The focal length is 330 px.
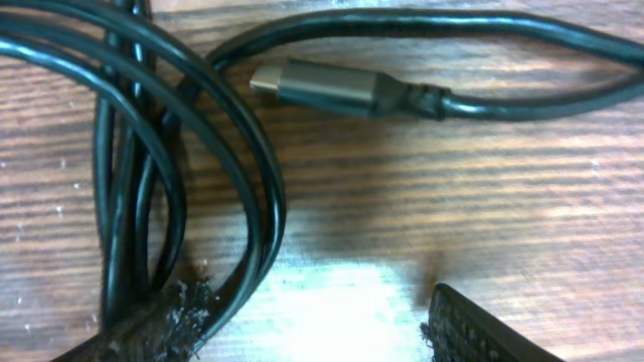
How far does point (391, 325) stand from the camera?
0.10m

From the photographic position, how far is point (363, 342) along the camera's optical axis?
0.11 m

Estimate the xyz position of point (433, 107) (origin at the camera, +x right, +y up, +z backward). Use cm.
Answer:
(2.7, 1.7, -7.8)

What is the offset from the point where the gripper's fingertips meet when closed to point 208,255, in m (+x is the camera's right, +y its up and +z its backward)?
(-0.032, 0.012, -0.001)

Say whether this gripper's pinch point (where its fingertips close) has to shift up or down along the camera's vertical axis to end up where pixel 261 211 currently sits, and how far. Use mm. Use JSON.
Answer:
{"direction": "up", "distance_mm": 26}

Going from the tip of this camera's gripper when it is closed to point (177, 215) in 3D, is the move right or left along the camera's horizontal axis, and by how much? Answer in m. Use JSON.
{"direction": "left", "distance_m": 0.038}

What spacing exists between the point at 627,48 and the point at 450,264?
0.226ft

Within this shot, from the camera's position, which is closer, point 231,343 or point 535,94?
point 535,94

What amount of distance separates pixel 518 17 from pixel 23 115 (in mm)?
122

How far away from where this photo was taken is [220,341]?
0.349 feet

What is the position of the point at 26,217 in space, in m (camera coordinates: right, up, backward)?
(-0.082, -0.011, -0.091)

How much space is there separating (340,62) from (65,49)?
6.5 cm

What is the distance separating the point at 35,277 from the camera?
0.320ft

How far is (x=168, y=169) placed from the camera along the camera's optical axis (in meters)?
0.08

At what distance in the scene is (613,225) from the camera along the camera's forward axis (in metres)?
0.09

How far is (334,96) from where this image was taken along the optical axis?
7.4 cm

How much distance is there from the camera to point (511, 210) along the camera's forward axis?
3.62 inches

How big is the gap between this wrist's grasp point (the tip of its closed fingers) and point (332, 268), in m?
0.01

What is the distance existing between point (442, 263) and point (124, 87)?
0.321ft

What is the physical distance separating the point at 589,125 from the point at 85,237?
14.1cm

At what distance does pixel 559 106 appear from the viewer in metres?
0.08

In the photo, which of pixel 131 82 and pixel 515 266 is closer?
pixel 131 82

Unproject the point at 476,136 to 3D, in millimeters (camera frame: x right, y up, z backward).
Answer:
(41, 11, -85)

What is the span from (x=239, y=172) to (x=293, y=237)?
0.082 feet
